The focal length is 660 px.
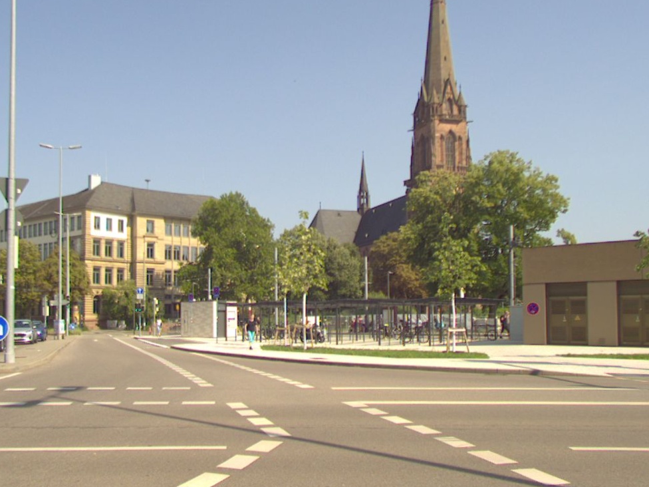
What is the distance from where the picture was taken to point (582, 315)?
31466mm

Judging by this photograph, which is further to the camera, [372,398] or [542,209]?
[542,209]

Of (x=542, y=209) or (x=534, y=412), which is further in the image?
(x=542, y=209)

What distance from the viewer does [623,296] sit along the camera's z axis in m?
30.6

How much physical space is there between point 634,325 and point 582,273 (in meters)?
3.00

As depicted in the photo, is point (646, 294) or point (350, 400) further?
point (646, 294)

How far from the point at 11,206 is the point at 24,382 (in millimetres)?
5398

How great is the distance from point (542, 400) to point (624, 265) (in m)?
22.1

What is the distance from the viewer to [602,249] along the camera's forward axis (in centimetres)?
3091

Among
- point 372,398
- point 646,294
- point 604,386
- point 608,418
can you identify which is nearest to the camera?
point 608,418

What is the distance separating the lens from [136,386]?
12054 millimetres

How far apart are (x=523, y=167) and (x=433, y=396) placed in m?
71.1

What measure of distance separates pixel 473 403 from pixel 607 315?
74.9ft

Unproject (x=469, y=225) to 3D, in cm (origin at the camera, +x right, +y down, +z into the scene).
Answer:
(1659, -183, 7960)

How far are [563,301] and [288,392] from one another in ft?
77.6

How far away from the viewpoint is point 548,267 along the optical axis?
32.1 metres

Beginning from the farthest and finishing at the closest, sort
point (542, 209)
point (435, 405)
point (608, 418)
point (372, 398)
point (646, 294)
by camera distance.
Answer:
point (542, 209)
point (646, 294)
point (372, 398)
point (435, 405)
point (608, 418)

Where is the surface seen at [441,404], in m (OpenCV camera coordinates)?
(1.75, 2.36, 10.12)

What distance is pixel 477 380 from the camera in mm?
14454

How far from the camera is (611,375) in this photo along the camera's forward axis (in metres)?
16.4

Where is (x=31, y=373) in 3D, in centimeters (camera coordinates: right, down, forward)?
(-672, 288, 1447)

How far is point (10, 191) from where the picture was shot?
52.2 ft

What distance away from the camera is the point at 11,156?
52.9 ft
